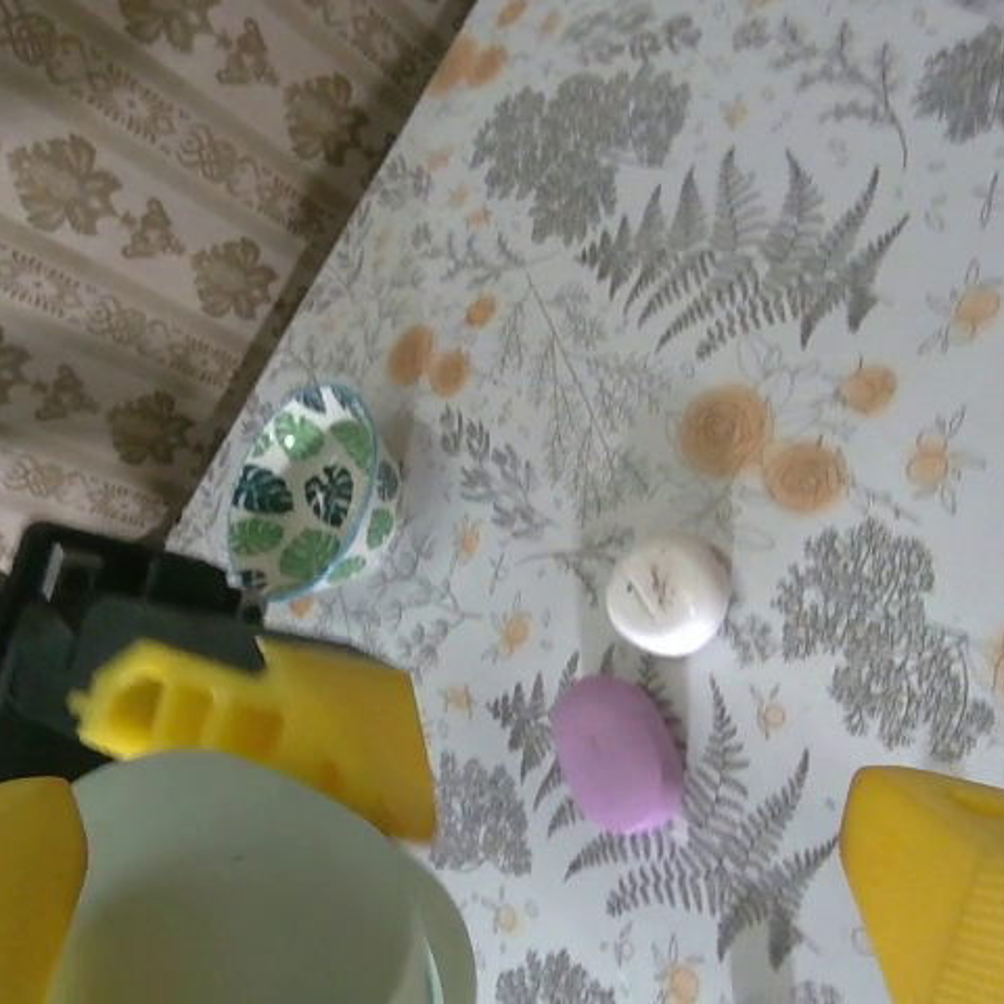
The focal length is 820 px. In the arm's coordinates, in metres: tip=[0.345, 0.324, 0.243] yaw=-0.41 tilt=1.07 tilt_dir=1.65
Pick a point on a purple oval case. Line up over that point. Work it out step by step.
Purple oval case: pixel (620, 756)
Where the gripper would land: (944, 851)
Offset right in the picture: about -0.094 m
Offset up in the picture: about 0.036 m
Picture right, in the arm's axes = (cos(yaw), sin(yaw)) = (cos(-0.41), sin(-0.41)) = (0.917, -0.399)
Picture up, in the arm's axes = (-sin(yaw), cos(yaw)) = (0.399, 0.917)
Move = offset right * picture right + offset up * picture up = -0.094 * (0.917, -0.399) + 0.036 * (0.399, 0.917) = (-0.072, 0.071) m
Target = tip + move = (0.345, 0.324) + (-0.072, 0.071) = (0.273, 0.395) m
Distance to move = sqrt((-0.072)^2 + 0.071^2) = 0.101 m
Lined up before the move (within 0.02 m)? 0.101 >= 0.02, so no
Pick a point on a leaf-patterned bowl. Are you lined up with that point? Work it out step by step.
Leaf-patterned bowl: pixel (312, 482)
Where the gripper would land: (944, 851)
Offset right in the picture: about -0.285 m
Offset up in the picture: about 0.217 m
Picture right, in the arm's axes = (cos(yaw), sin(yaw)) = (cos(-0.41), sin(-0.41)) = (0.917, -0.399)
Picture up, in the arm's axes = (-sin(yaw), cos(yaw)) = (0.399, 0.917)
Move = offset right * picture right + offset up * picture up = -0.285 * (0.917, -0.399) + 0.217 * (0.399, 0.917) = (-0.175, 0.313) m
Target = tip + move = (0.345, 0.324) + (-0.175, 0.313) = (0.170, 0.637) m
Distance to move = sqrt((-0.175)^2 + 0.313^2) = 0.359 m
Lined up (within 0.02 m)? 0.359 >= 0.02, so no
